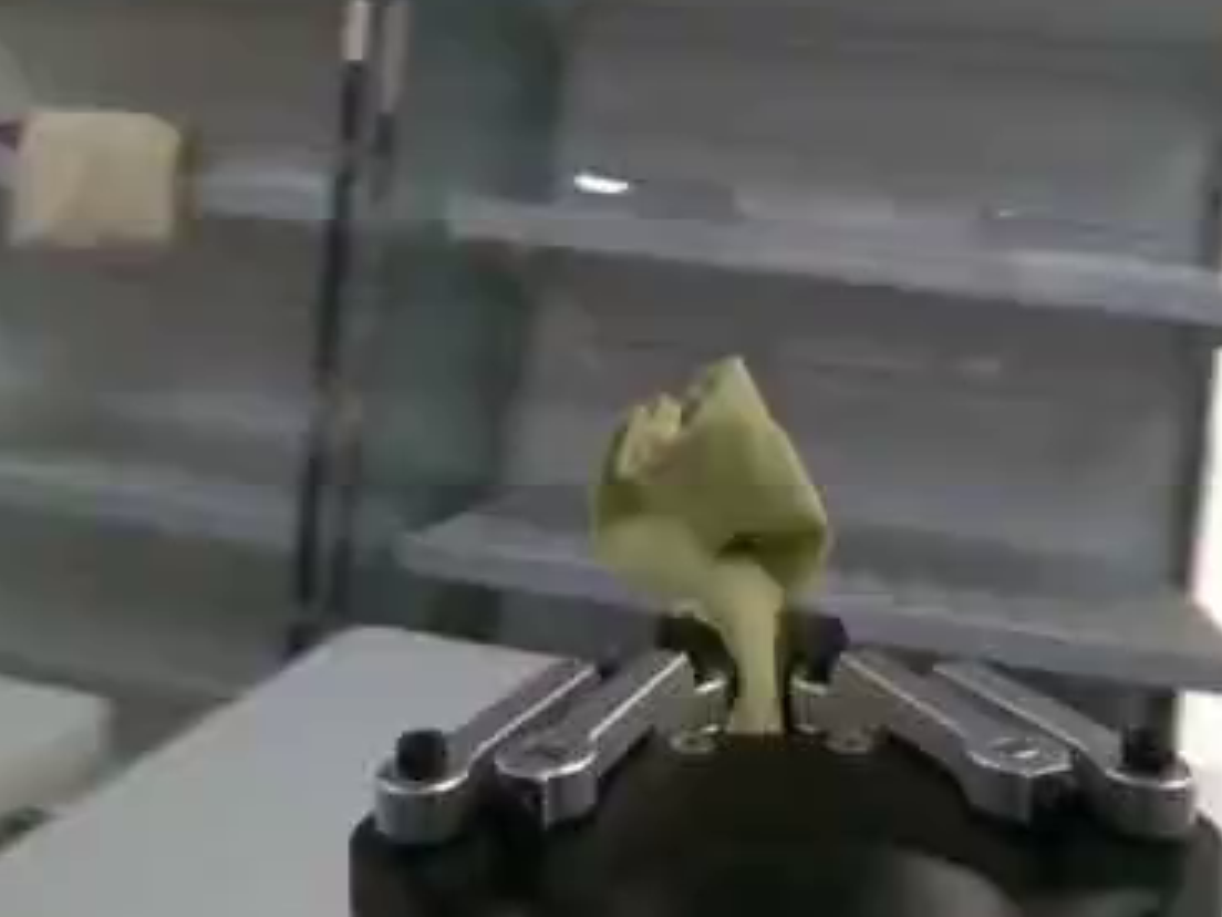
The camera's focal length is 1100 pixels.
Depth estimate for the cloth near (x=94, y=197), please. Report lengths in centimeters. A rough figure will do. About 120 centimeters
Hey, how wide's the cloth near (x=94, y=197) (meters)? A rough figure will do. About 0.19 meters
